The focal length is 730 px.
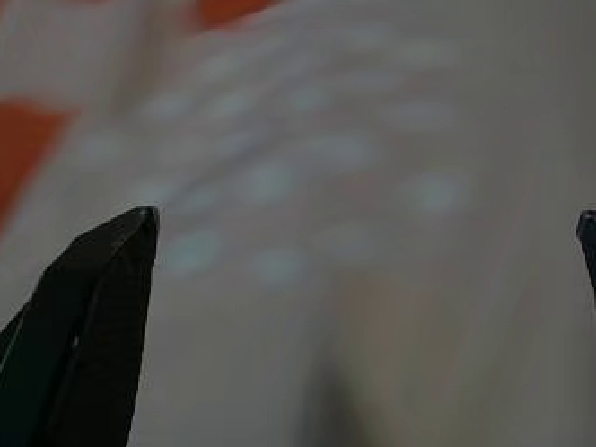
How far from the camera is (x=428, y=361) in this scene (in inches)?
6.85

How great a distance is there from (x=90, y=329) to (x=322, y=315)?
0.103 metres

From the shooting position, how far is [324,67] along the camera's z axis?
0.243 meters

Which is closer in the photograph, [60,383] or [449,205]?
[60,383]

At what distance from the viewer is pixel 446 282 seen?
0.597ft

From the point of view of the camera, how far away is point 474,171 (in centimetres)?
20.1

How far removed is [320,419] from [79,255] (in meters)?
0.090

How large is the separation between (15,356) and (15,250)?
16.4cm

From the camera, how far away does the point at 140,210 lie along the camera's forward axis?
115mm

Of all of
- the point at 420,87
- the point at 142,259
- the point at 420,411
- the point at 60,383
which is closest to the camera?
the point at 60,383

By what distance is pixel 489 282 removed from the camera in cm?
18.2

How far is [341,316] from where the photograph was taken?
0.180 metres

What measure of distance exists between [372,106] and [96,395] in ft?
0.519

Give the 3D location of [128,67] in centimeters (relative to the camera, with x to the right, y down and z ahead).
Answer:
(-6.4, -5.9, 27.0)

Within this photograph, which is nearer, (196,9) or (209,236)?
(209,236)

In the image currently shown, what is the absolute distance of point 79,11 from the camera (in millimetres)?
297

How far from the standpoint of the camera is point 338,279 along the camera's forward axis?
0.608ft

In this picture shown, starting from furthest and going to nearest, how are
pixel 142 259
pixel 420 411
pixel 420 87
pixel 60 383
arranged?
1. pixel 420 87
2. pixel 420 411
3. pixel 142 259
4. pixel 60 383

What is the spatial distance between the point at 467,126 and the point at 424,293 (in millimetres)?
59

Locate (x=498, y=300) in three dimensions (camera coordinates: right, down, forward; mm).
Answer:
(49, 18, 179)

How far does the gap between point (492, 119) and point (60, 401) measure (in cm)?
16.7

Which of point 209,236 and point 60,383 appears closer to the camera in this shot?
point 60,383

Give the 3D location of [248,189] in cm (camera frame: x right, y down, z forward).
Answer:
(-1.4, -1.0, 21.4)
